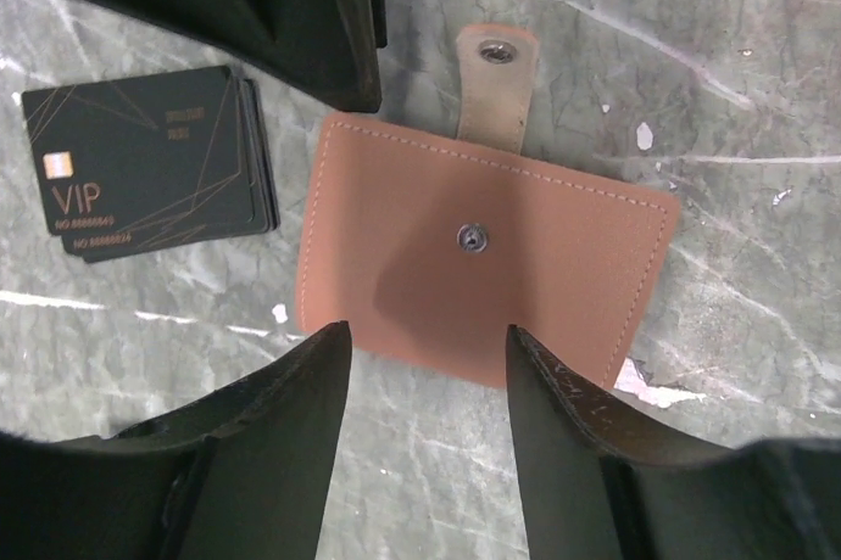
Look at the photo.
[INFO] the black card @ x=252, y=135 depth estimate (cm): 18.4
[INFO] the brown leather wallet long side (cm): 10.4
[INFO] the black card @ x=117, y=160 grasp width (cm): 5.4
